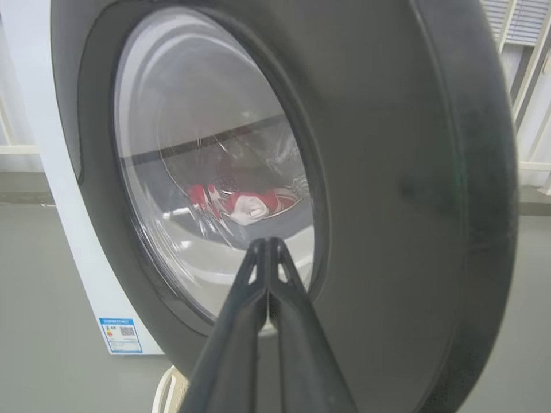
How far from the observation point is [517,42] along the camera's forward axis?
106.3 centimetres

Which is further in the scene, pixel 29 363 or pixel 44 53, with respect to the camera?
pixel 29 363

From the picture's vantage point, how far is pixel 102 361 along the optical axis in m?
0.597

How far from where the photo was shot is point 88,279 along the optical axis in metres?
0.488

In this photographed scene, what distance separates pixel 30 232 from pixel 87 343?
2.132 feet

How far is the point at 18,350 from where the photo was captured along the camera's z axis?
605mm

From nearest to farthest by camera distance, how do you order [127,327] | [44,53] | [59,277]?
[44,53]
[127,327]
[59,277]

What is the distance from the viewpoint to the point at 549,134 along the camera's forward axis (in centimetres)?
124.6

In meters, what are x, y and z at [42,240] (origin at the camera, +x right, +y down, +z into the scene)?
(-0.844, 0.123, 0.967)

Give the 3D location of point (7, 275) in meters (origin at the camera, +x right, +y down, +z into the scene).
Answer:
(-0.828, 0.213, 0.809)

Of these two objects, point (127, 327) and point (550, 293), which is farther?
point (550, 293)

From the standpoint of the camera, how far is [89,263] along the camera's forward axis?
471 mm

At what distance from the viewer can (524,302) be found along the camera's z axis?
80.7 cm

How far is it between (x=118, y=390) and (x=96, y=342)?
0.478 ft

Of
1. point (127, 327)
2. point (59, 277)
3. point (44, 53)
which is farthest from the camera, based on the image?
point (59, 277)

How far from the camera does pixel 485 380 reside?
1.960 ft

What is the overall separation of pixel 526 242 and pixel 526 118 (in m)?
0.572

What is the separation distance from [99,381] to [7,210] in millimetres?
1012

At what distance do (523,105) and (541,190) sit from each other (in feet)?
1.500

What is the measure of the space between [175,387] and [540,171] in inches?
69.91

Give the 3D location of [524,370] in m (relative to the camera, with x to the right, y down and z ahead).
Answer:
(0.562, 0.371, 0.620)

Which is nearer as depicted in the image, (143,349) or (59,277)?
(143,349)

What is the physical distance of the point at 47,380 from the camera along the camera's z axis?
0.552 metres
